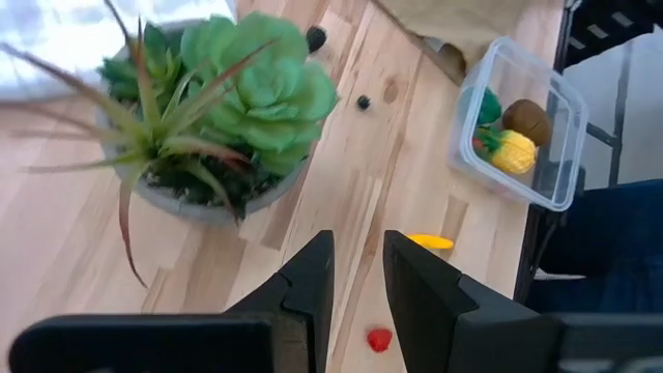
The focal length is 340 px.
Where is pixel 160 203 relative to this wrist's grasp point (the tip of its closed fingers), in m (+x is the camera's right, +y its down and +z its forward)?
(-0.113, -0.011, 0.088)

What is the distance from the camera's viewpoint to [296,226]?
1.145 feet

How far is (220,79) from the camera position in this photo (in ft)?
0.53

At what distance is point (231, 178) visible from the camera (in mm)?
188

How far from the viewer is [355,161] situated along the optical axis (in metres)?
0.38

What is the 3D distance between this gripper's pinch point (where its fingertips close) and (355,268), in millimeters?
266

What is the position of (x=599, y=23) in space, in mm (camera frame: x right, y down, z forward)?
(534, -334, 668)

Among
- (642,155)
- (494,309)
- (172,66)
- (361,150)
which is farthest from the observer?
(642,155)

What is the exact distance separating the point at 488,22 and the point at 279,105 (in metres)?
0.42

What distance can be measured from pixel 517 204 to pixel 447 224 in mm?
123

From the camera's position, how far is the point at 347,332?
35.5 cm

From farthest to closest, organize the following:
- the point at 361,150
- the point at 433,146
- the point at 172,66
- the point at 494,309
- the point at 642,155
the point at 642,155
the point at 433,146
the point at 361,150
the point at 172,66
the point at 494,309

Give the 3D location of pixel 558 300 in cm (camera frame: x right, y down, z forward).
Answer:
(31.3, 15.5, 46.1)

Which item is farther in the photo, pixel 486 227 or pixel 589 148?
pixel 589 148

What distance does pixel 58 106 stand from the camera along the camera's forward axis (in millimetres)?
285

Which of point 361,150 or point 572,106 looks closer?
point 361,150

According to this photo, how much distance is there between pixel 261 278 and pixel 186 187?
0.545 ft

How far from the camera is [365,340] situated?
14.21 inches

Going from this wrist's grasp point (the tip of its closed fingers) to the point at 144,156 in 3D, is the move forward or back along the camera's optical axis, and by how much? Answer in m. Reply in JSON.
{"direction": "forward", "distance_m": 0.055}

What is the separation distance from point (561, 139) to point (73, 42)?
55.0 cm

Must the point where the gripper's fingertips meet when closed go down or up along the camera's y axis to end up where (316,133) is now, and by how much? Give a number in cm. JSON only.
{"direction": "up", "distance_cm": 5.3}

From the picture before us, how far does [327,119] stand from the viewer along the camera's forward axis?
1.232ft

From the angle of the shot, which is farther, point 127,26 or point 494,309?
point 127,26

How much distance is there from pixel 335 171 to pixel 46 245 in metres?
0.27

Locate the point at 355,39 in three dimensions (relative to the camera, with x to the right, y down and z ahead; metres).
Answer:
(0.027, -0.179, 0.401)

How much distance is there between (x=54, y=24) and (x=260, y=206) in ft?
0.79

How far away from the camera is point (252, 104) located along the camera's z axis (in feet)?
0.64
